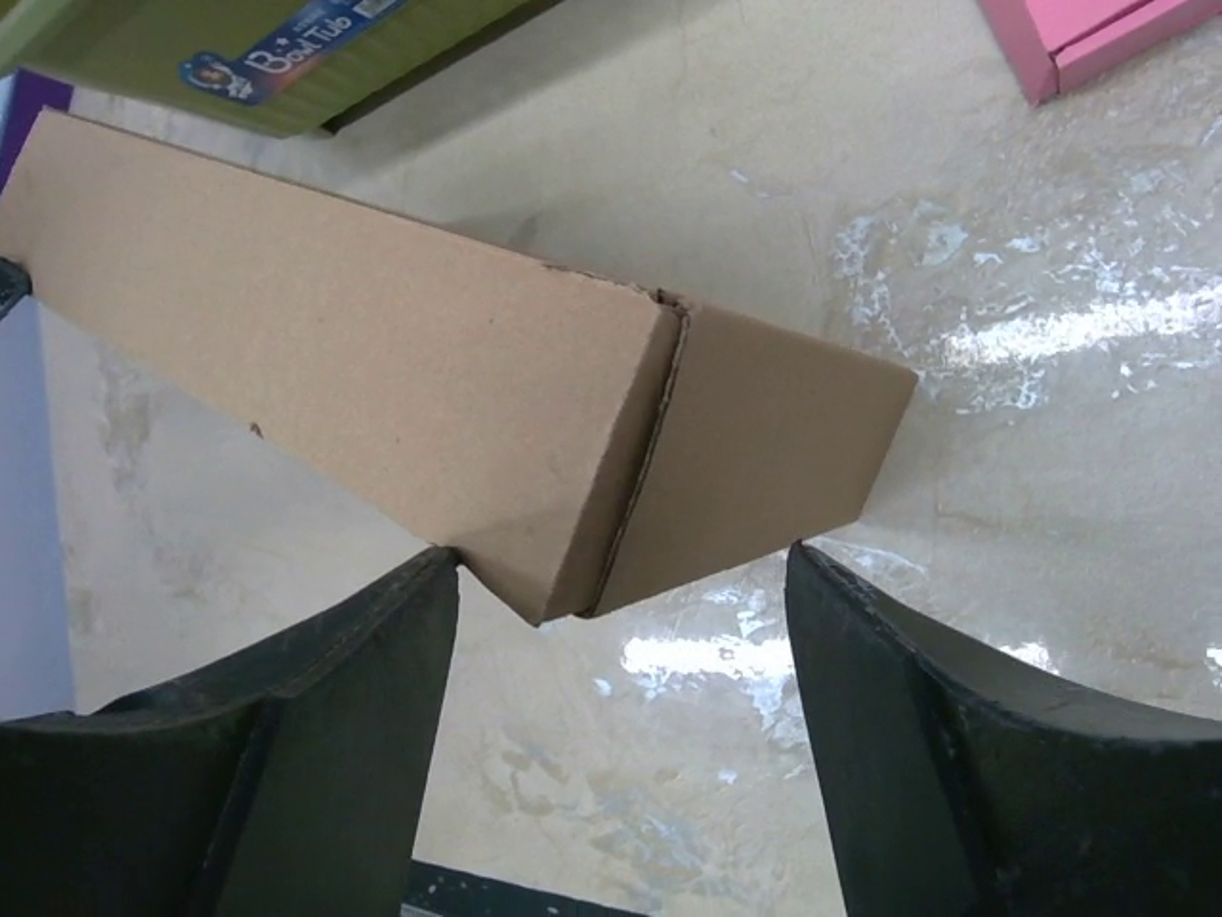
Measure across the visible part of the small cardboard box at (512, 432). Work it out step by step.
Actual size ~ 27.0 cm
Edge pixels: (35, 290), (831, 527)
Size in the image = sqrt((831 - 35)**2 + (527 - 290)**2) = 831 px
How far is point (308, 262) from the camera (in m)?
0.170
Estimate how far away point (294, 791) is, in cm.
7.6
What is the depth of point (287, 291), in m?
0.173
